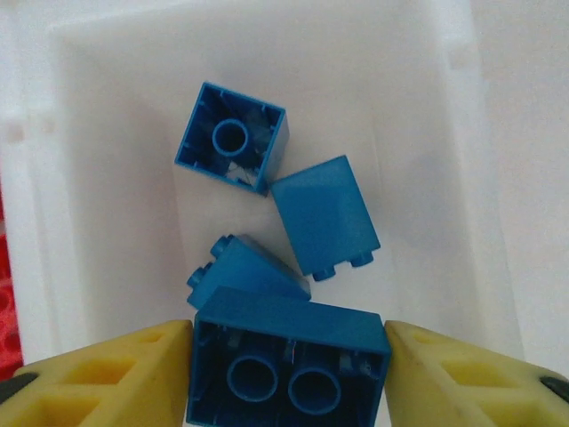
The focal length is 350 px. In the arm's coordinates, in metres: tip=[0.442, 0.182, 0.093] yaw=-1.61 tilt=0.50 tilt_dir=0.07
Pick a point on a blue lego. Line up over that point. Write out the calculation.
Blue lego: at (279, 362)
Where the gripper would land: (287, 338)
Error right in the image ≈ -0.001 m
Error up in the image ≈ -0.003 m
Image right, in the arm's axes = (cos(yaw), sin(yaw)) = (cos(-1.61), sin(-1.61)) = (-0.039, -0.999)
Image up, in the arm's axes = (-sin(yaw), cos(yaw)) = (0.999, -0.039)
Move = error right × image right + error up × image up = -0.001 × (-0.039, -0.999) + (-0.003) × (0.999, -0.039) = (-0.003, 0.001) m
Goal = tip + move = (0.442, 0.182) + (-0.003, 0.001) = (0.439, 0.183) m
Distance to move = √((-0.003)² + 0.001²) = 0.003 m
Lined up before moving (within 0.02 m)? 0.003 < 0.02, so yes
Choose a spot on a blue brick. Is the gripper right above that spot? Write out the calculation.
Blue brick: at (324, 217)
Where the gripper would land: (287, 338)
Error right in the image ≈ 0.012 m
Error up in the image ≈ 0.033 m
Image right, in the arm's axes = (cos(yaw), sin(yaw)) = (cos(-1.61), sin(-1.61)) = (-0.039, -0.999)
Image up, in the arm's axes = (-sin(yaw), cos(yaw)) = (0.999, -0.039)
Move = error right × image right + error up × image up = 0.012 × (-0.039, -0.999) + 0.033 × (0.999, -0.039) = (0.032, -0.013) m
Goal = tip + move = (0.442, 0.182) + (0.032, -0.013) = (0.474, 0.169) m
Distance to move = √(0.032² + (-0.013)²) = 0.035 m
Lined up (within 0.02 m)? 0.035 ≥ 0.02, so no
